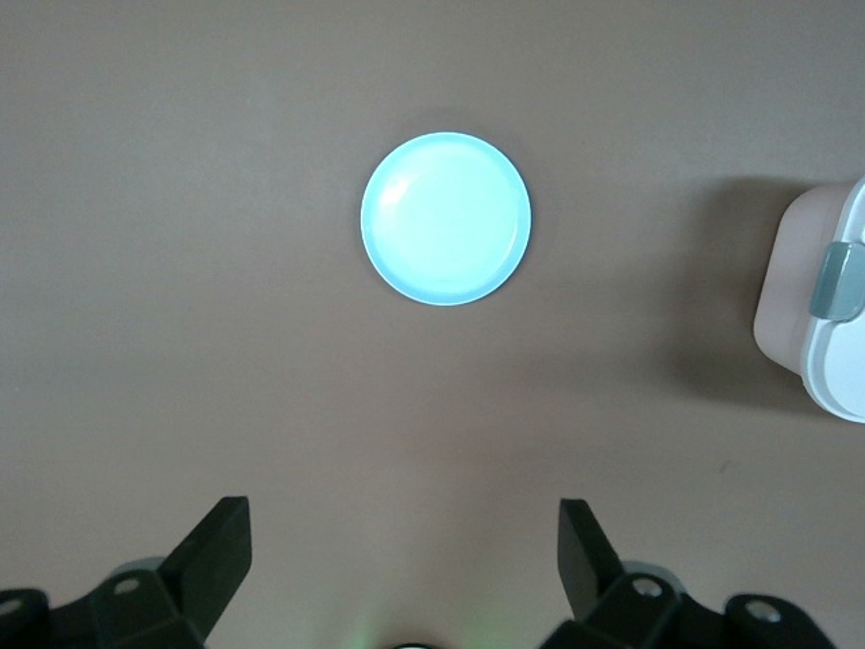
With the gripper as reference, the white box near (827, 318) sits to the right.
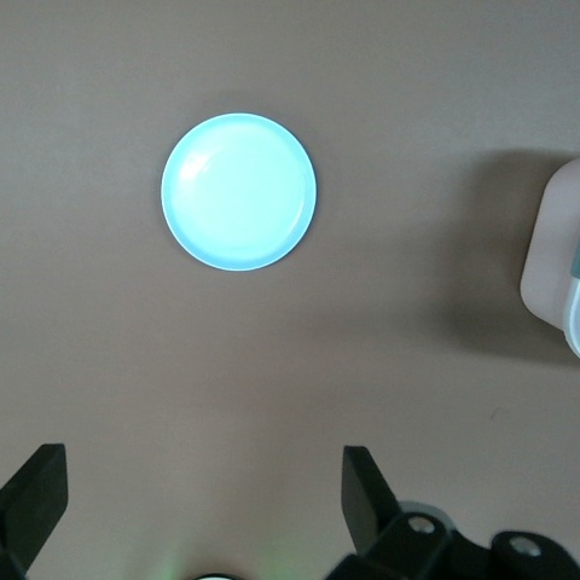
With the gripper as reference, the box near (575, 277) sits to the right.
